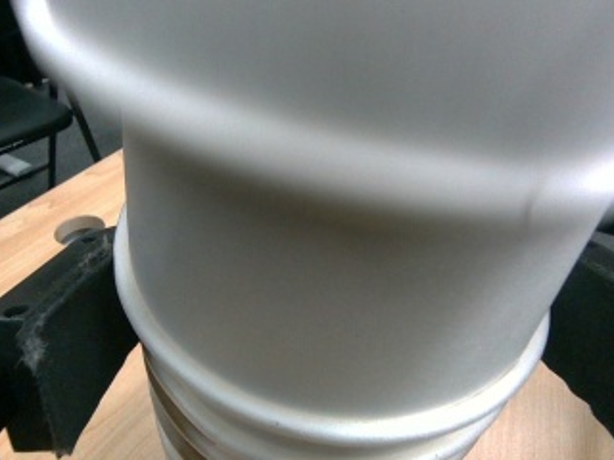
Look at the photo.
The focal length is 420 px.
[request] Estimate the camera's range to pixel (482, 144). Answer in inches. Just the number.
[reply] 1.5
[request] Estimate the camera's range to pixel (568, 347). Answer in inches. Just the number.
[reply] 3.2
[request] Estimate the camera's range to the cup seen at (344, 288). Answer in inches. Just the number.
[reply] 1.8
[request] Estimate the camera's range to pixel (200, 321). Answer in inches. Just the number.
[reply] 2.1
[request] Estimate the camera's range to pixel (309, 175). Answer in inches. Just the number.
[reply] 1.5
